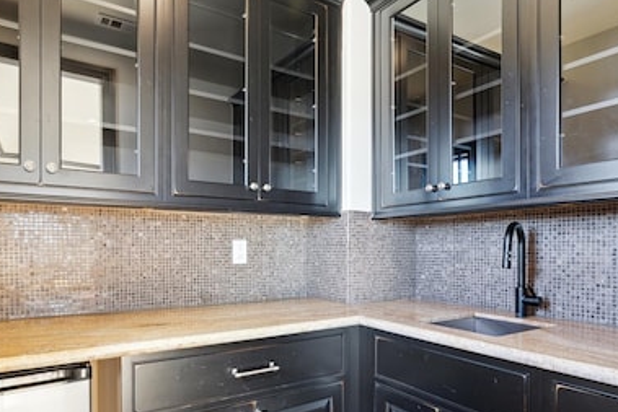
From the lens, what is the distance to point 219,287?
2.08 m

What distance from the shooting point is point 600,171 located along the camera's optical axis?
1.37 m

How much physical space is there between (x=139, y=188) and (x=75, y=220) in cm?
38

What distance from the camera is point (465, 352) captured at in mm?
1340

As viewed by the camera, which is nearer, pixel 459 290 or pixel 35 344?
pixel 35 344

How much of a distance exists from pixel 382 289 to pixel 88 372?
1.47 meters

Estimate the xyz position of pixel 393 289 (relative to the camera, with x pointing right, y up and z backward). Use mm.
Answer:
(450, -458, -2236)

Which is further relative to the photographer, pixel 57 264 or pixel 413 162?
pixel 413 162

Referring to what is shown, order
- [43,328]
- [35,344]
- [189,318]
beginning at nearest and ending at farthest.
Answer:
[35,344] → [43,328] → [189,318]

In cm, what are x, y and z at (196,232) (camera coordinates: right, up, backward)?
(-56, -14, -204)

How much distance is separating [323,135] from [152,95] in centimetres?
83

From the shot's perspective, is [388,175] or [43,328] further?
[388,175]

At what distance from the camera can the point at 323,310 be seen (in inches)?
73.9

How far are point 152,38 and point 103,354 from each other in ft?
3.94

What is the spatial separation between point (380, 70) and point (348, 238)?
88 centimetres

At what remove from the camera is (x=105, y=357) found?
3.84 feet

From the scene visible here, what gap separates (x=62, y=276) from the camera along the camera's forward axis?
1.67m

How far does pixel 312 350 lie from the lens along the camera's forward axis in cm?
162

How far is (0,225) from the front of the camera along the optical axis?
5.15 feet

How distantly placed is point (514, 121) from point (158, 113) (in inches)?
52.6

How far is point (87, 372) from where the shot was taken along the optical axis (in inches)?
43.9

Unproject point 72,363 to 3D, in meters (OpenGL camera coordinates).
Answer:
(-0.67, -0.45, -1.11)

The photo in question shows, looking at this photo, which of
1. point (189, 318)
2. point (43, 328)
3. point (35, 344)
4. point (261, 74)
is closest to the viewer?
point (35, 344)
